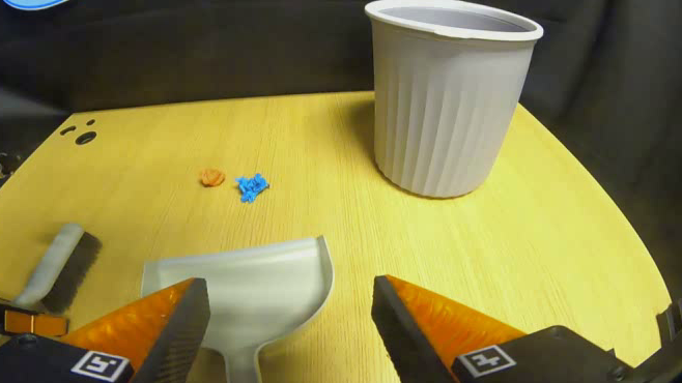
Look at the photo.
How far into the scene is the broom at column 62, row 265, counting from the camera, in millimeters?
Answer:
284 mm
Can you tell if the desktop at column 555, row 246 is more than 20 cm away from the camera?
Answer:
yes
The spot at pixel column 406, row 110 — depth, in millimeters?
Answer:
368 mm
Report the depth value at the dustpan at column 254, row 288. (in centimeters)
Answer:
34.8 cm
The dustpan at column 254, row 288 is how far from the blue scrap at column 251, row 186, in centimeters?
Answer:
17.2 cm
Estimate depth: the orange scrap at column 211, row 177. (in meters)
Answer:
0.463 m
